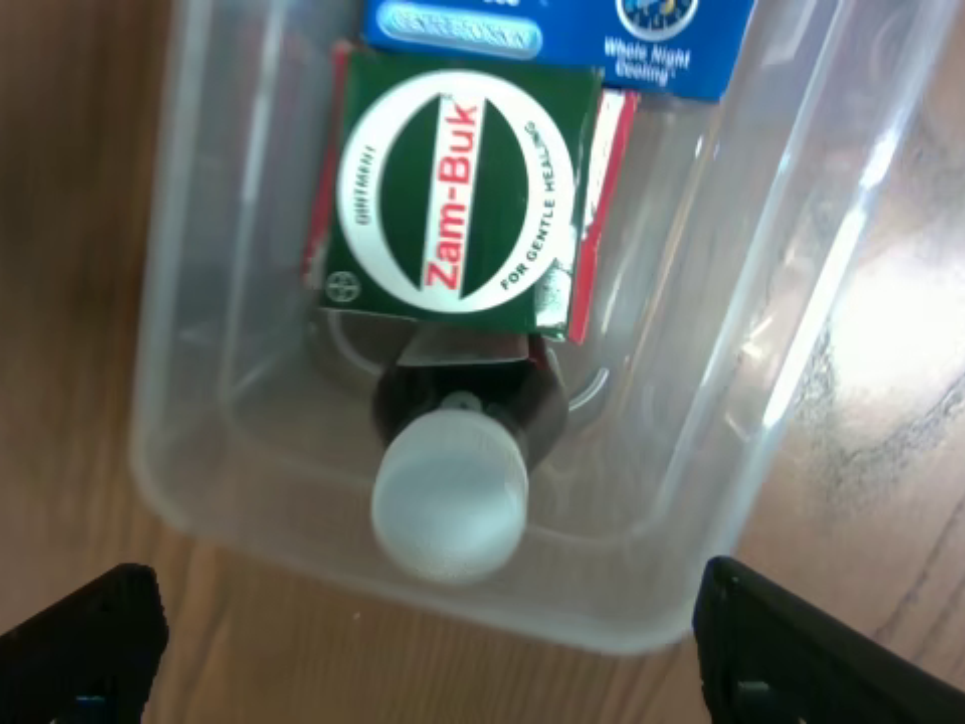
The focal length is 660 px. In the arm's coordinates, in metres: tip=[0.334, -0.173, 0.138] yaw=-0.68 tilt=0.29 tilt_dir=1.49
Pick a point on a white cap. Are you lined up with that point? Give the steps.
White cap: at (451, 491)
Spot straight below the gripper: (434, 512)
Offset right in the picture ≈ 0.002 m
Offset up in the picture ≈ 0.003 m
Picture right, in the arm's axes = (cos(yaw), sin(yaw)) = (cos(-0.68), sin(-0.68)) = (0.778, -0.629)
Picture up, in the arm's axes = (-sin(yaw), cos(yaw)) = (0.629, 0.778)
Move = offset right · picture right + offset up · picture up = 0.002 · (0.778, -0.629) + 0.003 · (0.629, 0.778) = (0.003, 0.001) m
Goal = tip + move = (0.334, -0.173) + (0.003, 0.001) = (0.337, -0.172) m
Distance to move = √(0.003² + 0.001²) = 0.003 m
Lined up (within 0.02 m)? 0.003 < 0.02, so yes
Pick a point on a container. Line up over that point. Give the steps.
Container: at (754, 171)
Spot straight below the gripper: (434, 512)
Offset right in the picture ≈ 0.086 m
Offset up in the picture ≈ 0.069 m
Picture right, in the arm's axes = (cos(yaw), sin(yaw)) = (cos(-0.68), sin(-0.68)) = (0.778, -0.629)
Picture up, in the arm's axes = (-sin(yaw), cos(yaw)) = (0.629, 0.778)
Move = offset right · picture right + offset up · picture up = 0.086 · (0.778, -0.629) + 0.069 · (0.629, 0.778) = (0.110, 0.000) m
Goal = tip + move = (0.334, -0.173) + (0.110, 0.000) = (0.444, -0.173) m
Distance to move = √(0.110² + 0.000²) = 0.110 m
Already lined up (within 0.02 m)? 0.110 ≥ 0.02, so no
